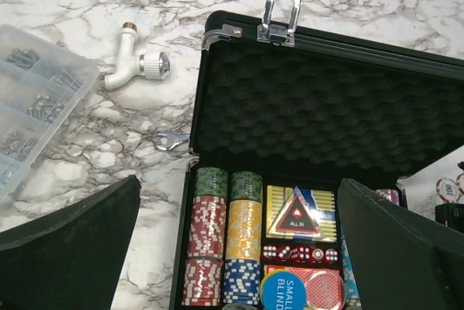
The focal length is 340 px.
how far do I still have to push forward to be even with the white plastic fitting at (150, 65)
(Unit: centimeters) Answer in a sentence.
Only counting the approach direction, the white plastic fitting at (150, 65) is forward of the fingertip plane by 30.0 centimeters.

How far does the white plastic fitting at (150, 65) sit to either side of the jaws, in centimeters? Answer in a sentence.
Measured left/right from the fingertips, the white plastic fitting at (150, 65) sits 13.3 centimeters left.

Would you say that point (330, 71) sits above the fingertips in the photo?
Yes.

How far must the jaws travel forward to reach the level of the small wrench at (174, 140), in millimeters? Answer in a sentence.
Along the gripper's pointing direction, the small wrench at (174, 140) lies ahead of the fingertips by 218 millimeters.

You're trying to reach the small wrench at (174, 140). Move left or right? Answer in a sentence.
To center on the small wrench at (174, 140), the arm must translate left.

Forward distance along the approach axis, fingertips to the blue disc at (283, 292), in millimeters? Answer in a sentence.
Along the gripper's pointing direction, the blue disc at (283, 292) lies ahead of the fingertips by 33 millimeters.

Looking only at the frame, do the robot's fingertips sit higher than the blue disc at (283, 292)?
Yes.

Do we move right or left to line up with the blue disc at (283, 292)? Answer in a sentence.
Relative to the gripper, the blue disc at (283, 292) is on the right.

